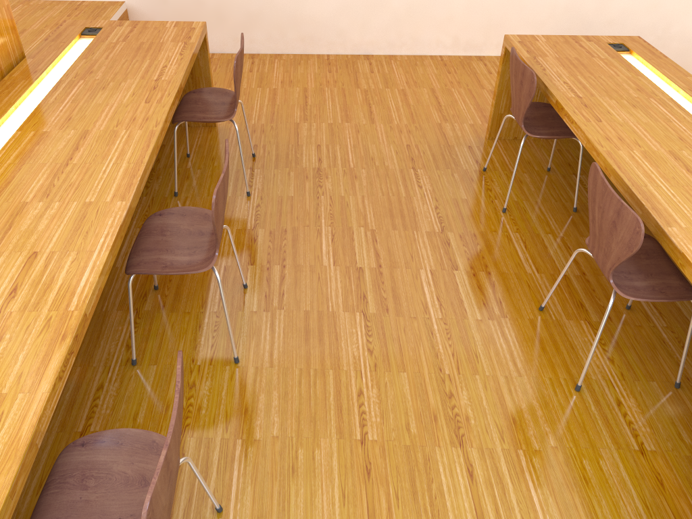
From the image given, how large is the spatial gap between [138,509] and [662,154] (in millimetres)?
2070

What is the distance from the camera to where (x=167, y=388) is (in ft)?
6.71

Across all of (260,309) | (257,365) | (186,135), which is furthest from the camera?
(186,135)

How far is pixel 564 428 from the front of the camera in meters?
1.96

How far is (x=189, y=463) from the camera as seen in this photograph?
1454 millimetres

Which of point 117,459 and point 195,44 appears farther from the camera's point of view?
point 195,44

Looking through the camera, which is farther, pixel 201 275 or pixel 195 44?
pixel 195 44

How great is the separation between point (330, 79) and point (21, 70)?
214 cm

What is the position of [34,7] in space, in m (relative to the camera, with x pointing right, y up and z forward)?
(-2.18, 1.76, 4.18)

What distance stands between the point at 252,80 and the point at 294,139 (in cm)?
96

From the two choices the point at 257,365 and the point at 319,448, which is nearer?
the point at 319,448

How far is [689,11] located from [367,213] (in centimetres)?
352

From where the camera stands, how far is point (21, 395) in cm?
126

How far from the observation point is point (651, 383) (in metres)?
2.13

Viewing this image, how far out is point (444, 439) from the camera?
1914 mm

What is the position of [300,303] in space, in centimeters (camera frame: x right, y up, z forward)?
(-18, -18, 240)

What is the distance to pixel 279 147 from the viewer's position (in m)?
3.44

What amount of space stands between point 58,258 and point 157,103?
102 centimetres

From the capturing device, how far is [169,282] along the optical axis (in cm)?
248

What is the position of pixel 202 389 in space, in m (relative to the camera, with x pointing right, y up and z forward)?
(-0.49, -0.44, 2.05)

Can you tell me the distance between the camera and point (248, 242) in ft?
8.90

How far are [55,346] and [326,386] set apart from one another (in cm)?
95

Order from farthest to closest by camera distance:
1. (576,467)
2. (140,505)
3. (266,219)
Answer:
(266,219)
(576,467)
(140,505)
